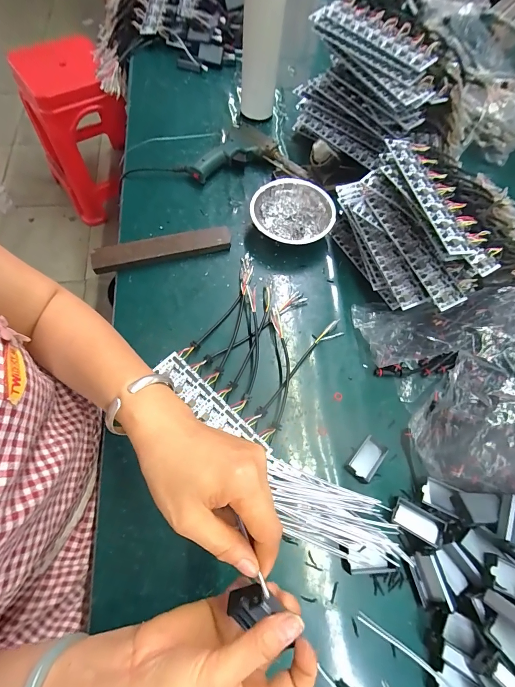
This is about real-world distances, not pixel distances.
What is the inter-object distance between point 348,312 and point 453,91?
40.6 centimetres

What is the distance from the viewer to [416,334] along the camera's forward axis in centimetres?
40.0

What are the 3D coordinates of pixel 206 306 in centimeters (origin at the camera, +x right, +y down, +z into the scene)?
(-7.2, -5.3, 45.2)

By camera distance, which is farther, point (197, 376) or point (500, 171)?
point (500, 171)

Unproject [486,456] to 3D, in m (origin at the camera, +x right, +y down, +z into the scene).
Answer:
(0.244, 0.120, 0.340)

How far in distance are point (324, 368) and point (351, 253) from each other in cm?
20.3

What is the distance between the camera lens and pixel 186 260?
48.1 centimetres

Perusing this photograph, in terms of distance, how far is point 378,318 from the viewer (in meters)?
0.462

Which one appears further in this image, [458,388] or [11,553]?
[458,388]

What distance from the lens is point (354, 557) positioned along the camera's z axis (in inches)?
13.37

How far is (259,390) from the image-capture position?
405 millimetres

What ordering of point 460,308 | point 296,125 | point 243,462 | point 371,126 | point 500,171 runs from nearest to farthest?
point 243,462 → point 460,308 → point 371,126 → point 296,125 → point 500,171

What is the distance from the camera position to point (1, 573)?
24.0 cm

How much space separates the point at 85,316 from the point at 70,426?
11.6 cm

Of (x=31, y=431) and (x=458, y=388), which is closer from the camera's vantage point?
(x=31, y=431)

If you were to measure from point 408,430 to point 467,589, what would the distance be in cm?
16.3

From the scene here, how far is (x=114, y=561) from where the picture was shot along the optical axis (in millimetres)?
327

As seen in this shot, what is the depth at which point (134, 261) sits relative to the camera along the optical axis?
45.7 centimetres

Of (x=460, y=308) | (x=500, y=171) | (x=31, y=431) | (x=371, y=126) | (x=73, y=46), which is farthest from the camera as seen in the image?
(x=73, y=46)

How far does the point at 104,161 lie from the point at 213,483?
1.742m

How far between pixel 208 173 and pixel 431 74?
34.6 cm

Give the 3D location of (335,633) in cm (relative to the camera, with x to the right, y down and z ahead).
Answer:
(8.0, 29.6, 32.5)

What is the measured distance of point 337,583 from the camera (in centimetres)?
33.9
